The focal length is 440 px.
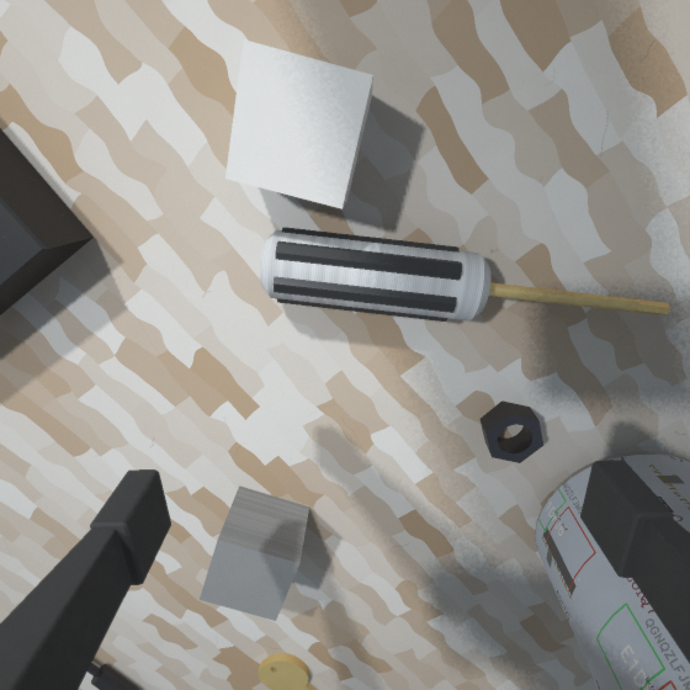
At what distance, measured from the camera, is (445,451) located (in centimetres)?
17.8

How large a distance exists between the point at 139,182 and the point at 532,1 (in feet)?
0.421

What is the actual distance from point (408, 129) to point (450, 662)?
0.249 m

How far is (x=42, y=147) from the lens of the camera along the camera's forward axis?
0.465 feet

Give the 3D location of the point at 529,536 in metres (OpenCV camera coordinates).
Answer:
(0.081, 0.084, 0.192)

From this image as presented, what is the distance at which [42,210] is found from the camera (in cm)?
13.6

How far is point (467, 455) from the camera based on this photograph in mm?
178

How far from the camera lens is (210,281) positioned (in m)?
0.156

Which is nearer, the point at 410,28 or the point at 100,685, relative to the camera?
the point at 410,28

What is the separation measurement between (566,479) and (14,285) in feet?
0.700

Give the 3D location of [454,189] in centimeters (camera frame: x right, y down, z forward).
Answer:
(3.5, -5.0, 14.1)

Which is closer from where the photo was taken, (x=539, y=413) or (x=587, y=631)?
(x=587, y=631)

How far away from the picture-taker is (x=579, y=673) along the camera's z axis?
0.736 feet

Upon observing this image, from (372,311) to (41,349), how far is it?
0.425ft

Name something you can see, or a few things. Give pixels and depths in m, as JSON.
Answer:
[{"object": "nut", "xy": [516, 442], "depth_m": 0.170}, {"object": "block", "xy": [256, 553], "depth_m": 0.164}, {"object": "key", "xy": [285, 673], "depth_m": 0.230}, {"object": "cube", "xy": [297, 125], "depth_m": 0.108}, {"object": "screwdriver", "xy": [399, 277], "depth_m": 0.130}, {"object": "plug", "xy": [109, 679], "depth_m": 0.234}]

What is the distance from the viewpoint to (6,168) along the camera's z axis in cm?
13.3

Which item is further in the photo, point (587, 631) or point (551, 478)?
point (551, 478)

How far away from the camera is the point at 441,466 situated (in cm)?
18.1
